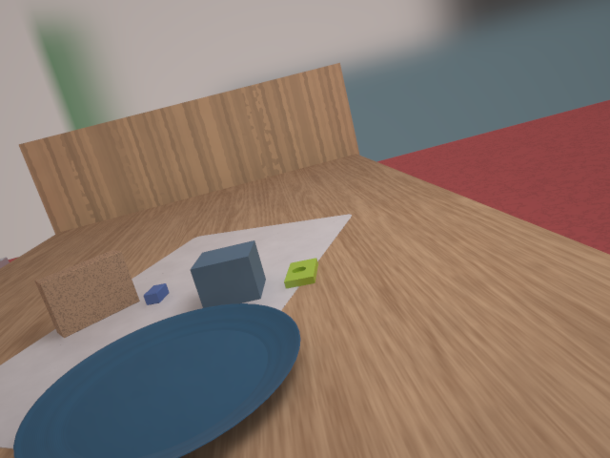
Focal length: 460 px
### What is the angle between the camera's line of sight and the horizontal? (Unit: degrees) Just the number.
15

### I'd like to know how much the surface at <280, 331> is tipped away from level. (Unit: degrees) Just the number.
22

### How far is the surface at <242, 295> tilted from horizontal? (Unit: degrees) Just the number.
90

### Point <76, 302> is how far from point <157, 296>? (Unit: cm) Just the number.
11.5

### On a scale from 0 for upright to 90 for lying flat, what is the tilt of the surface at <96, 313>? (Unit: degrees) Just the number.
0

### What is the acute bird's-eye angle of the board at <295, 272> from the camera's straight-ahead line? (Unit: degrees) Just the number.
9

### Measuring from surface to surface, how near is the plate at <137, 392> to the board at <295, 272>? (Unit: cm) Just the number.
8.1

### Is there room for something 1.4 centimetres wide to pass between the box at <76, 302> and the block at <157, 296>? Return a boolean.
true

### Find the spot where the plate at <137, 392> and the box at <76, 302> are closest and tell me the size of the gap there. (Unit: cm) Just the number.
15.7

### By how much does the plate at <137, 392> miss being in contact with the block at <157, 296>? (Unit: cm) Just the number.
12.6

